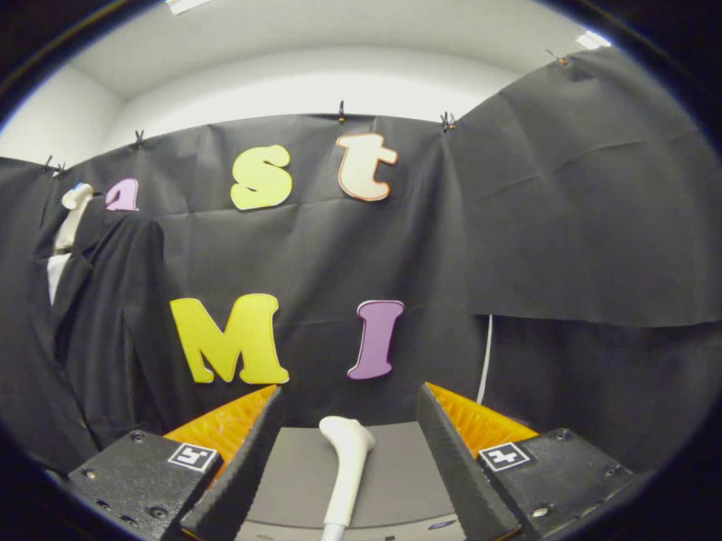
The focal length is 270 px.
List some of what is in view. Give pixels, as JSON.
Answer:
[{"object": "pale cream mannequin-style hanger", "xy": [76, 208]}, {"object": "dark black garment", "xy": [99, 331]}, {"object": "white plastic garment steamer", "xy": [345, 480]}, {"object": "thin white cord", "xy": [485, 360]}]

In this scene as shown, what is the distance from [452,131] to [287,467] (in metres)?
1.14

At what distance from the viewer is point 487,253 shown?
0.68 metres

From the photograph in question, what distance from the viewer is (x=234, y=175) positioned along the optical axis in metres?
0.72

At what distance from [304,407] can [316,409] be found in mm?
39

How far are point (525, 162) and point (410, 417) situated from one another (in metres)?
0.97

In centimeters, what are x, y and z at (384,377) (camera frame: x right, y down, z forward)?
(7.9, 39.8, 80.6)

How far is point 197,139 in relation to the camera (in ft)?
2.30

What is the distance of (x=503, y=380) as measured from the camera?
2.242 ft

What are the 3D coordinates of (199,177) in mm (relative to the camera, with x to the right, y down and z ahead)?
(-515, -353, 697)

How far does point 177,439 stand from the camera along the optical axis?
68 millimetres

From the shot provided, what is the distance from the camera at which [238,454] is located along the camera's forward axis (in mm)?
69

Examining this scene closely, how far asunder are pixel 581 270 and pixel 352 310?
2.012 feet

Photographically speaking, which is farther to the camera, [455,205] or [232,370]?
[455,205]

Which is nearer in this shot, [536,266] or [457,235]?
[536,266]

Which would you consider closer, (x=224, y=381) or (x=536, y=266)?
(x=536, y=266)

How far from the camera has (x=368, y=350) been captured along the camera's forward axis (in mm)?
793

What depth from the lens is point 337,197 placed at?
0.77 m
